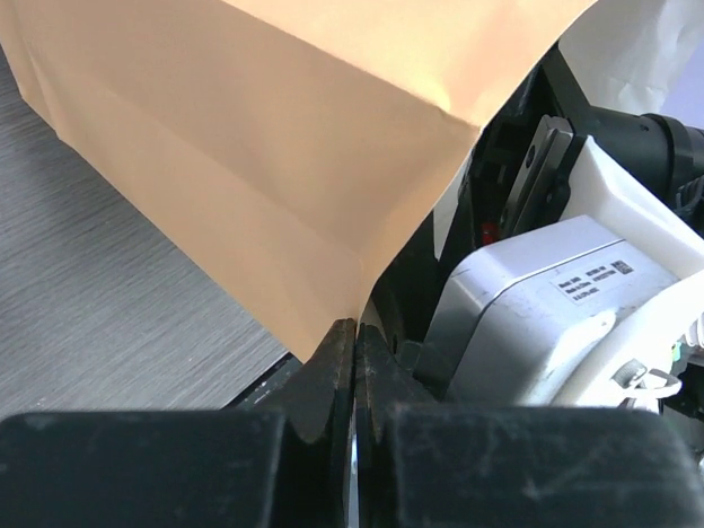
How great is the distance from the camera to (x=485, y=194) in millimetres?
172

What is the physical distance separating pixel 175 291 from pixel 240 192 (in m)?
0.215

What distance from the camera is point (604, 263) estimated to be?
0.104 meters

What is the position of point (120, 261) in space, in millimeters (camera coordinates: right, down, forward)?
(-148, -2, 313)

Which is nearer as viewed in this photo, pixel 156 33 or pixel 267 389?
pixel 156 33

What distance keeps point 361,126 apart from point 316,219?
0.106ft

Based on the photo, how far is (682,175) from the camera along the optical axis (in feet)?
0.500

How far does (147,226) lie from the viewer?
1.062ft

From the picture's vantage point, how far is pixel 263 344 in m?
0.385

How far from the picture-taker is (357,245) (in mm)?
129

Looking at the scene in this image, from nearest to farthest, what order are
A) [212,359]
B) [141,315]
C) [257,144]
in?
[257,144], [141,315], [212,359]

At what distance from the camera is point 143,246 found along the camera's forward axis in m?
0.323

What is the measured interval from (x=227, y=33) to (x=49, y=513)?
0.113 meters

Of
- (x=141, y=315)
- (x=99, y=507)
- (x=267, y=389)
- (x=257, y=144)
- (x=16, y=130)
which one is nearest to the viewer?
(x=99, y=507)

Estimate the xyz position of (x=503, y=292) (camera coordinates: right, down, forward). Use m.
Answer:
(0.031, 0.006, 0.099)

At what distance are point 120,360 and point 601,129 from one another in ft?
0.985

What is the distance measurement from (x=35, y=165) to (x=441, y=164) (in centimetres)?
27.1

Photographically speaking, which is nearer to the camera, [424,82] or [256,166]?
[424,82]

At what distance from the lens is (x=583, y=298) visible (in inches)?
3.81

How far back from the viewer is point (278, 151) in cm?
12.7

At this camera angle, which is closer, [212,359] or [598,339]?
[598,339]

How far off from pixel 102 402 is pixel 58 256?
9.5 centimetres

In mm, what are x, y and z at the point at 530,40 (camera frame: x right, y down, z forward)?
(37, -46, 100)
